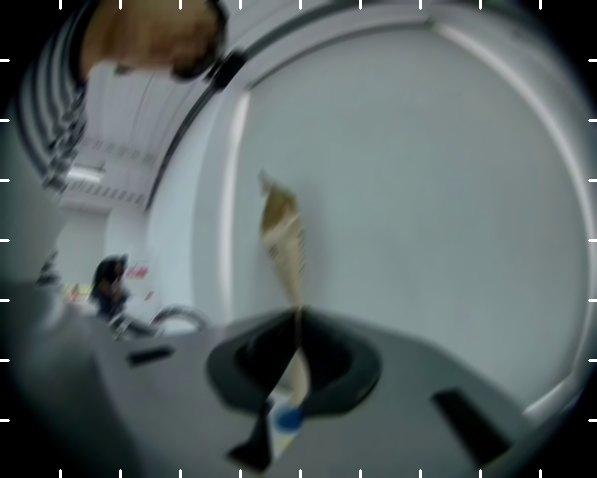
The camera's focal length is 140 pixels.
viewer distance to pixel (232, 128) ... 67.2 cm
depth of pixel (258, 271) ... 47.7 cm
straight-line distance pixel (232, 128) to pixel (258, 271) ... 84.1 cm
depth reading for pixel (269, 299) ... 44.3 cm
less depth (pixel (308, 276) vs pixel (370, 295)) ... pixel (370, 295)
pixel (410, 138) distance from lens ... 27.6 cm
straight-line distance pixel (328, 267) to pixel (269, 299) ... 23.5 cm
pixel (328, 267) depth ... 36.0 cm
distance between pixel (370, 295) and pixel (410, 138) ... 43.1 cm
